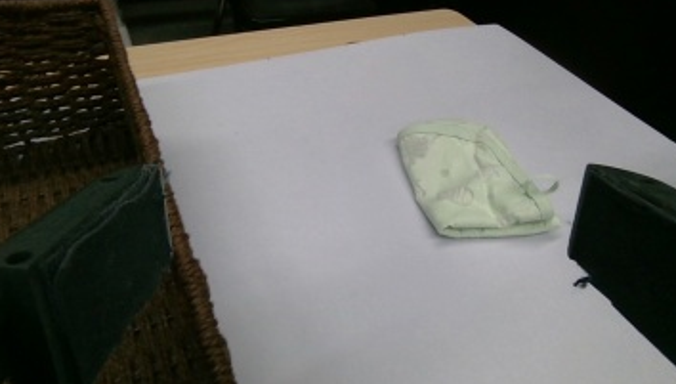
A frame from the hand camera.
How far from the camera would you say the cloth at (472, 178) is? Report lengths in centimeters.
36.7
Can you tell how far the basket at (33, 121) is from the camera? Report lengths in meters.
0.317
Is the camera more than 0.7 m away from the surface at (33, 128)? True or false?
false
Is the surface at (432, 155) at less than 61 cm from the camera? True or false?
true
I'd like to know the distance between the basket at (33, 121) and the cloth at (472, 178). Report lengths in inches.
14.2
